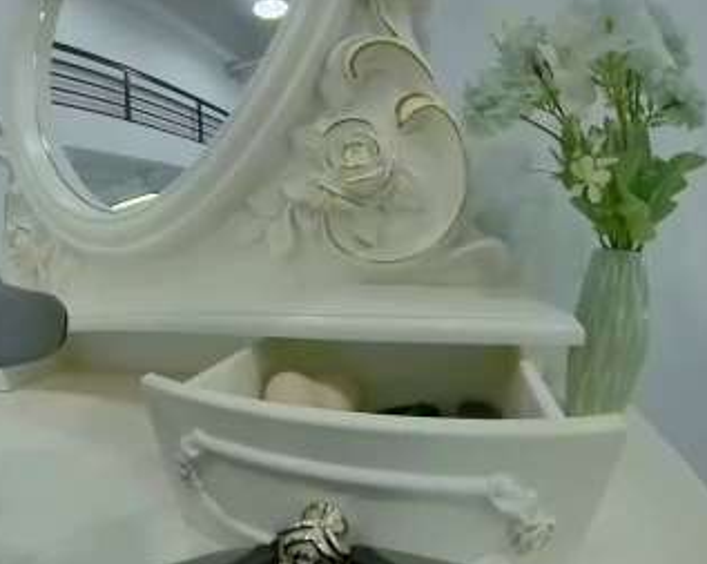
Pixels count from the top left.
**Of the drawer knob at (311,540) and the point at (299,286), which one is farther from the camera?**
point at (299,286)

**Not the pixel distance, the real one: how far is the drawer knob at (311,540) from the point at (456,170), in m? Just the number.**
0.242

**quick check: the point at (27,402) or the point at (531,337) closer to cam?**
point at (531,337)

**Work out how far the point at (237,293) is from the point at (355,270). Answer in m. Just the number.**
0.113

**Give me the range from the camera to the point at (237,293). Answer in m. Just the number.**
0.301

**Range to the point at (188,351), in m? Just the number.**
0.299

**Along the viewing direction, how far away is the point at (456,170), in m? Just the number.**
0.245

